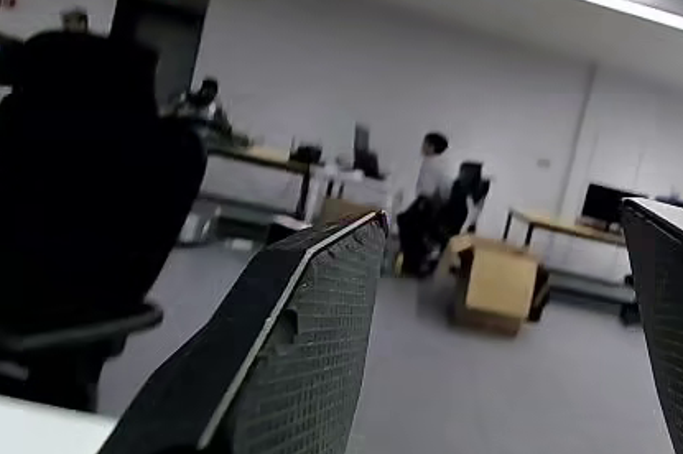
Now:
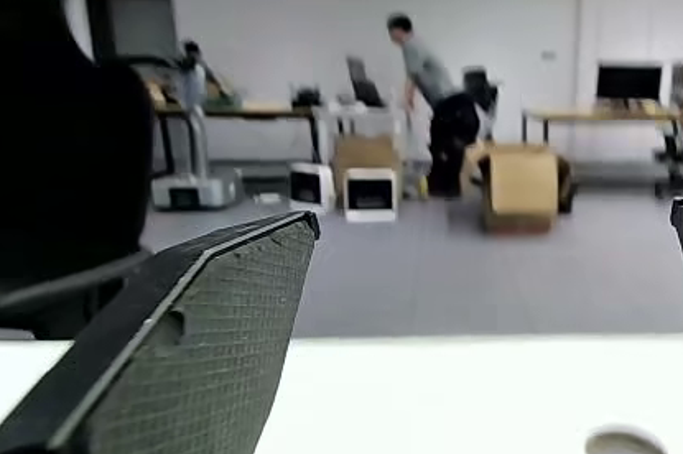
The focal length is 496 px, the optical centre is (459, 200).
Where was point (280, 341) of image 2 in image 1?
on the gripper
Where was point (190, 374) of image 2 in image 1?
on the gripper
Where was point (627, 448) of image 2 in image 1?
out of view
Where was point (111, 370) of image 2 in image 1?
on the gripper
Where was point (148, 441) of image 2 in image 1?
on the gripper
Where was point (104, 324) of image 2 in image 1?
on the gripper
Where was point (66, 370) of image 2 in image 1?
on the gripper
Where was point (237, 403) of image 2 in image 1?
on the gripper
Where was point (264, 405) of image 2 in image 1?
on the gripper
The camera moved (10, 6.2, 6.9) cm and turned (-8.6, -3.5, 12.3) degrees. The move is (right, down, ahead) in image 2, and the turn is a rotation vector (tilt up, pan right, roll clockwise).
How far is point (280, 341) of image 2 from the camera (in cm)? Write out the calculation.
Same point in image 1: it moves with the camera, so can't triangulate
Depth ≈ 8.6 cm
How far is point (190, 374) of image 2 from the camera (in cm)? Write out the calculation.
Same point in image 1: it moves with the camera, so can't triangulate
Depth ≈ 6.1 cm
